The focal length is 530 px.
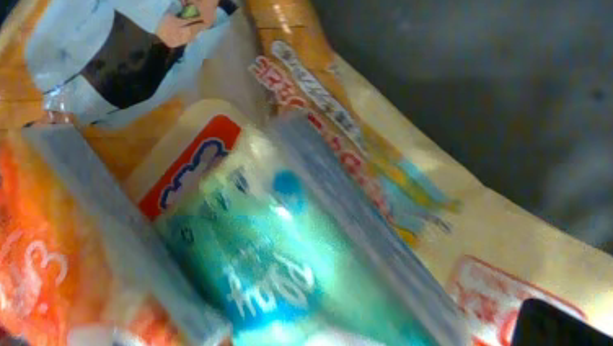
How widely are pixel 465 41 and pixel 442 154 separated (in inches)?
1.60

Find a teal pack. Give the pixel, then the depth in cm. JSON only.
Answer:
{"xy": [295, 283], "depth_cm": 12.7}

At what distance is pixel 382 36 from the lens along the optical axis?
17.9cm

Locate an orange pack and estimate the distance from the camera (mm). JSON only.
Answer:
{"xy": [44, 257], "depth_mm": 122}

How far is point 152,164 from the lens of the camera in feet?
0.506

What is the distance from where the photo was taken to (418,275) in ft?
0.446

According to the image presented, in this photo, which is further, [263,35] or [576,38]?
[576,38]

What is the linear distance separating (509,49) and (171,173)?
120mm

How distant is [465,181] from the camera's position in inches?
6.75

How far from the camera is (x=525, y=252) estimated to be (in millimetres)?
162

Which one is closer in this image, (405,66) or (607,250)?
(405,66)

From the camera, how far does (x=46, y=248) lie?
12.2 centimetres

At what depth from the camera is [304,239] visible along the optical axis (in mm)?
124

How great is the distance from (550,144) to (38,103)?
0.560 ft

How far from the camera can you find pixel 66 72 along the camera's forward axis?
142 mm

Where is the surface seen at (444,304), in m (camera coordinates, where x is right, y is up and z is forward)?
(0.034, -0.032, 0.137)

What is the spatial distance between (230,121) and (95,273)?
2.27 inches

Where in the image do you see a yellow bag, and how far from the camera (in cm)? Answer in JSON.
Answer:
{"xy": [142, 13], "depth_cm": 14.0}

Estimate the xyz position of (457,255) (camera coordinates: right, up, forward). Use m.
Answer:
(0.044, -0.024, 0.161)
